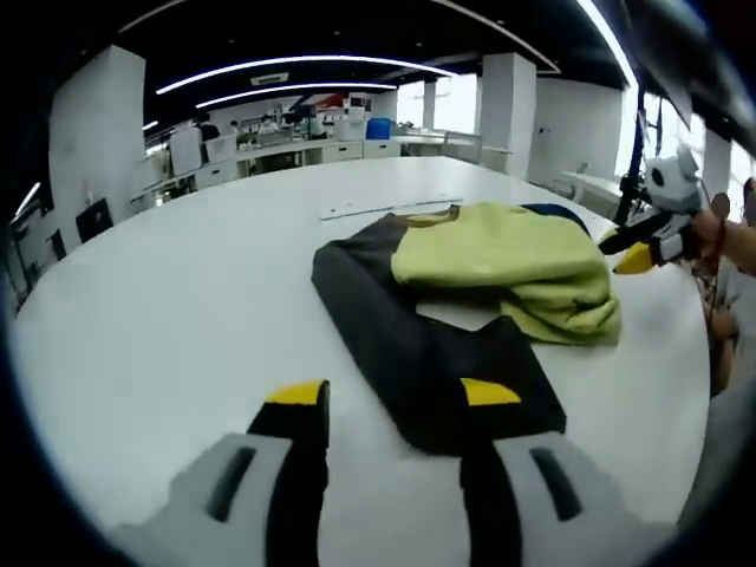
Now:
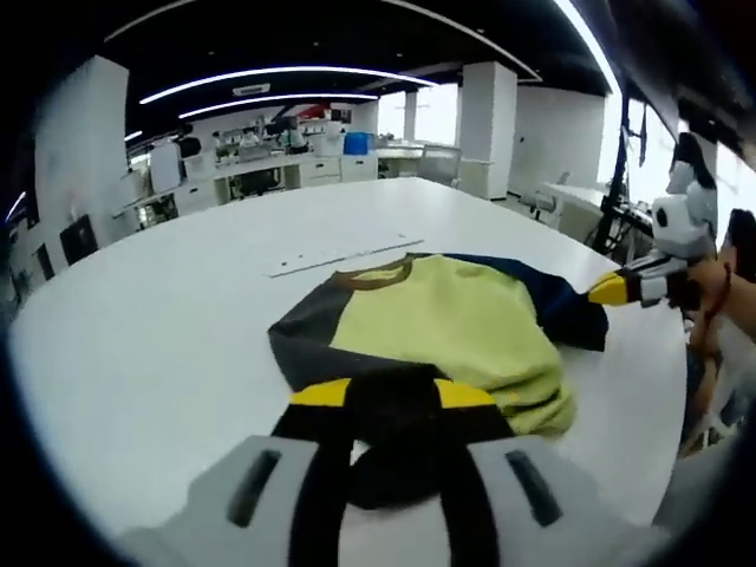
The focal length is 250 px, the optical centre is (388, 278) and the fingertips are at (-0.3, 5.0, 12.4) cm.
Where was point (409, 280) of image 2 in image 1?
[458, 220]
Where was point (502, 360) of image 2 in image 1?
[560, 261]
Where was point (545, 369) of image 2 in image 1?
[596, 268]
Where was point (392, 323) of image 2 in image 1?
[449, 249]
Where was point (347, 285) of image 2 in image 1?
[401, 223]
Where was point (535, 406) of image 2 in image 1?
[590, 307]
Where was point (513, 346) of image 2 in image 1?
[567, 251]
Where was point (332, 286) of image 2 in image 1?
[386, 224]
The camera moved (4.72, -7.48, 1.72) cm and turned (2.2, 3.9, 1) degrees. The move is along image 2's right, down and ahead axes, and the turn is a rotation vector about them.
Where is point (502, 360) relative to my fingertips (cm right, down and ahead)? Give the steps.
In image 1: (560, 261)
Lens distortion: too large to triangulate
Depth by eye ≈ 17.4 cm
Right of the camera ≈ 8.9 cm
Down from the camera ≈ 6.5 cm
From the fingertips = (right, down, depth) − fingertips = (8.9, 6.5, 17.4) − (-0.3, 5.0, 12.4) = (9.2, 1.5, 5.0) cm
Between the fingers? no
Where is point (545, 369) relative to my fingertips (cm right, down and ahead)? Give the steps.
In image 1: (596, 268)
Lens distortion: too large to triangulate
Depth by eye ≈ 15.6 cm
Right of the camera ≈ 12.1 cm
Down from the camera ≈ 7.0 cm
From the fingertips = (right, down, depth) − fingertips = (12.1, 7.0, 15.6) − (-0.3, 5.0, 12.4) = (12.4, 2.0, 3.2) cm
Between the fingers? no
